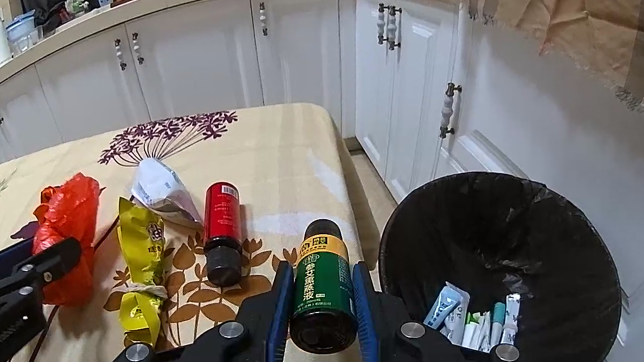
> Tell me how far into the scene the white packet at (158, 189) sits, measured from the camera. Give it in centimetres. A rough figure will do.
Approximately 19cm.
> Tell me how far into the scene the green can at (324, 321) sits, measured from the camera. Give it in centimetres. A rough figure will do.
Approximately 10cm.
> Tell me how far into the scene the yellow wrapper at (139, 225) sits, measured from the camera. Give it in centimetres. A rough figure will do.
Approximately 17cm.
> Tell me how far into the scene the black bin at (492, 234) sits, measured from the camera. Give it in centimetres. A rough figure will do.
Approximately 37cm.
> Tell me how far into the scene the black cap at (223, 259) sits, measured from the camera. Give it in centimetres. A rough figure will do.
Approximately 16cm.
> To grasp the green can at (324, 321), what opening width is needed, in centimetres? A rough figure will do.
Approximately 2cm.
